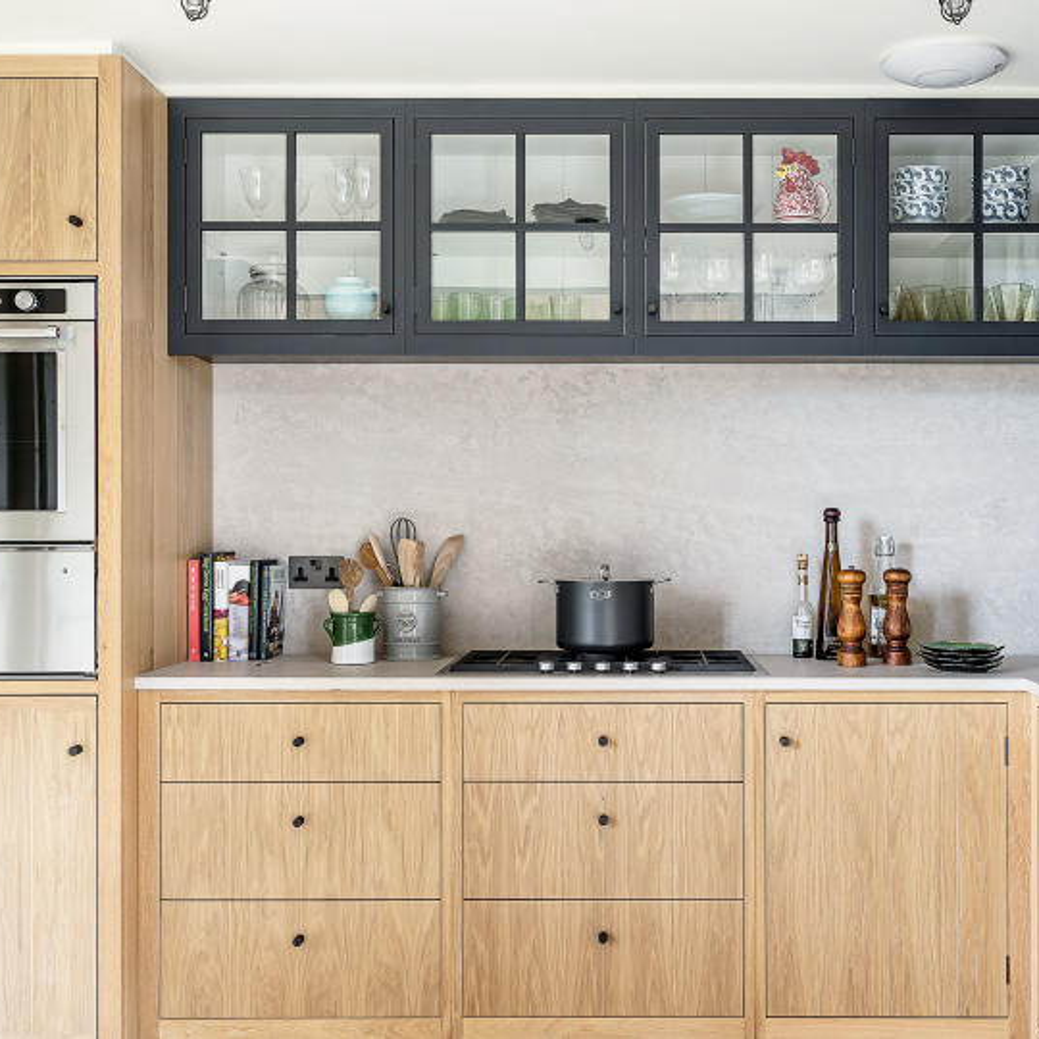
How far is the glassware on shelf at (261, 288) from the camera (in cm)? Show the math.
Edge pixels: (260, 264), (260, 320)
True size ≈ 13.9 cm
Size in pixels = 320 − 264 = 56 px
Focal length ≈ 1120 px
Depth = focal length × true size / size in pixels = 1120 × 13.9 / 56 = 278.0 cm
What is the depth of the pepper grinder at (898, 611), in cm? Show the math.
Edge pixels: (897, 568), (897, 666)
True size ≈ 24.7 cm
Size in pixels = 666 − 568 = 98 px
Depth = focal length × true size / size in pixels = 1120 × 24.7 / 98 = 282.3 cm
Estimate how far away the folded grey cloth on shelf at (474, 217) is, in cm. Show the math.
Edge pixels: (440, 216), (511, 217)
True size ≈ 17.5 cm
Size in pixels = √((511 − 440)² + (217 − 216)²) = 71 px
Depth = focal length × true size / size in pixels = 1120 × 17.5 / 71 = 276.1 cm
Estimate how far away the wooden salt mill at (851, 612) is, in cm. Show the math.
Edge pixels: (852, 568), (851, 668)
True size ≈ 24.8 cm
Size in pixels = √((852 − 851)² + (668 − 568)²) = 100 px
Depth = focal length × true size / size in pixels = 1120 × 24.8 / 100 = 277.8 cm
